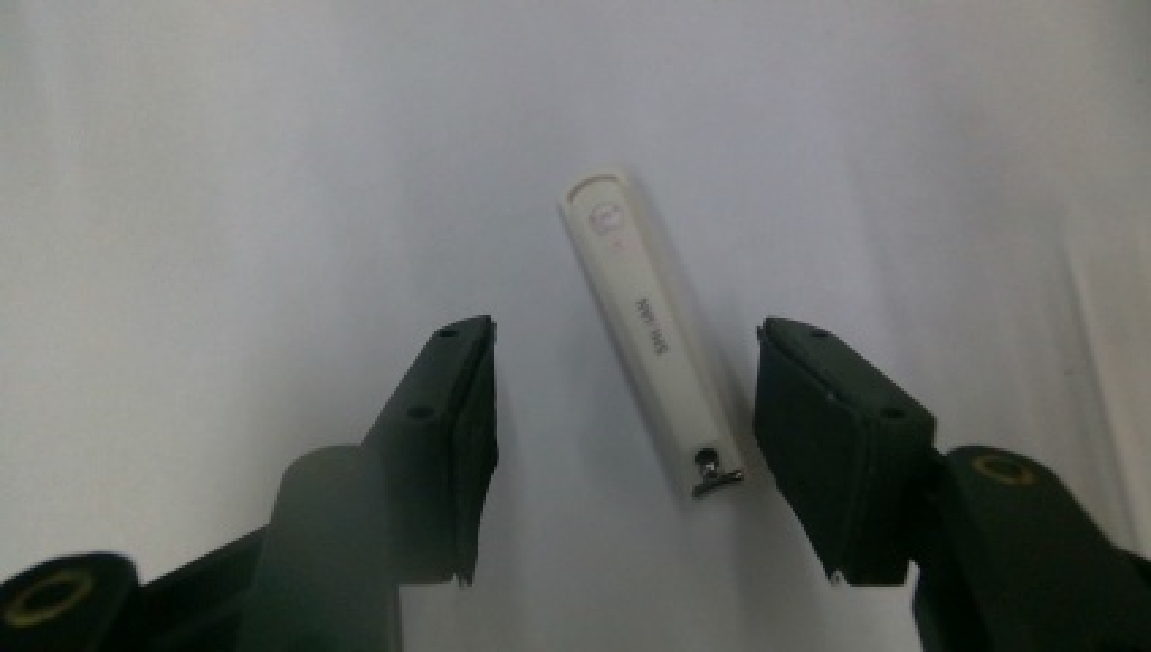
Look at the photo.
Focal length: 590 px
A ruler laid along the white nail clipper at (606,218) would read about 7.0 cm.
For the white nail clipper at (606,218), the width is 1.4 cm.
